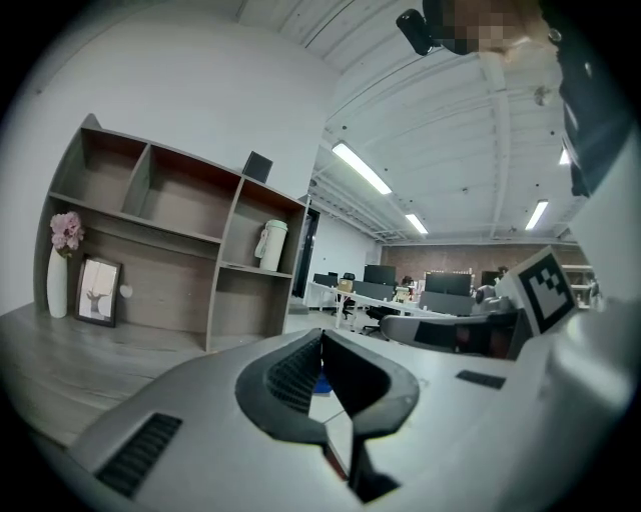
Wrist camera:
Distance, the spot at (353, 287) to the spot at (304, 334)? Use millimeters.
Somewhere around 2782 millimeters.

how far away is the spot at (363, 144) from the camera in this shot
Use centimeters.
I'd estimate 183.6 centimeters.

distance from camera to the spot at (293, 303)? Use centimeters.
The depth is 340.2 centimeters.

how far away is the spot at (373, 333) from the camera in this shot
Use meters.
That's 2.618 meters.

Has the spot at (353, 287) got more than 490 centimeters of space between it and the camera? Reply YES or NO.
NO

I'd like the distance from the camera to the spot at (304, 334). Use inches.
Approximately 3.9 inches.

